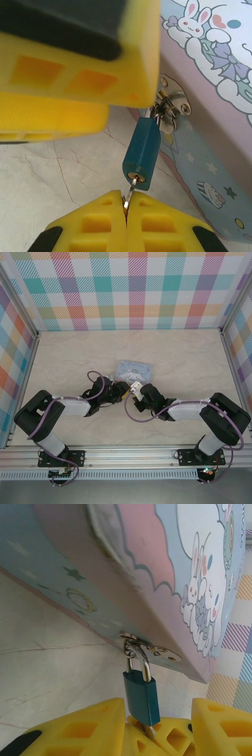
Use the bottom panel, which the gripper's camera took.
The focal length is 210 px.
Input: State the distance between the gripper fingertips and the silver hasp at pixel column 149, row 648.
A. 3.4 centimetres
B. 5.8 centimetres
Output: A. 3.4 centimetres
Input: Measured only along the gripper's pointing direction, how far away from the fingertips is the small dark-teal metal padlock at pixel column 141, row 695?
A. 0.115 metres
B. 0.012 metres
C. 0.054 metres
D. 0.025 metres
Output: B. 0.012 metres
